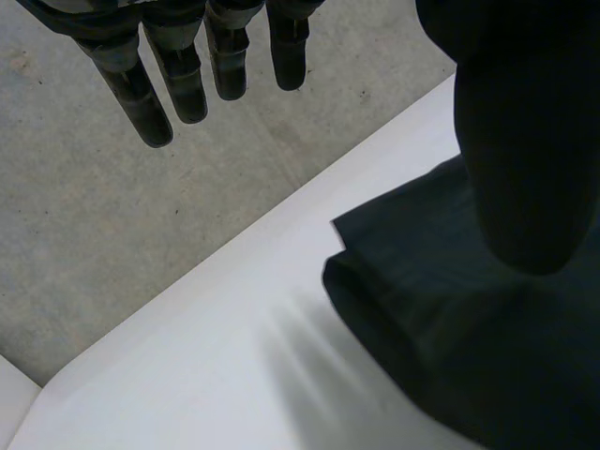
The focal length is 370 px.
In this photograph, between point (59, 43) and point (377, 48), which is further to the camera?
point (377, 48)

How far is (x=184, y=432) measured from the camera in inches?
11.01

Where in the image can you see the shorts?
[468,356]

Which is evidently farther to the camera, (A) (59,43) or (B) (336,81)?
(B) (336,81)

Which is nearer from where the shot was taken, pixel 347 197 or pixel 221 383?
pixel 221 383

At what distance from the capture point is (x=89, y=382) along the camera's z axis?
0.490 metres

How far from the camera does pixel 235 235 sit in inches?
27.13

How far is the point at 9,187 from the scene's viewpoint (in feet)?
1.849

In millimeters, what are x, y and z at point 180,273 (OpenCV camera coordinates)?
(-219, 82, 668)

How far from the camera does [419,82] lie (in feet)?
2.496

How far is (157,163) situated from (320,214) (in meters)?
0.307

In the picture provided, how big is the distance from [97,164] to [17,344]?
328 millimetres

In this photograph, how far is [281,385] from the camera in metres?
0.261

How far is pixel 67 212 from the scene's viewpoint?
23.45 inches

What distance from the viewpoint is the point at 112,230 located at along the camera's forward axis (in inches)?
24.48

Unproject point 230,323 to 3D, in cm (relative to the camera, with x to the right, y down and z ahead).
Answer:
(-7.5, 10.2, 39.2)

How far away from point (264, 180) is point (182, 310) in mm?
290

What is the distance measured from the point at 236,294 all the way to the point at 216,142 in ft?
1.040
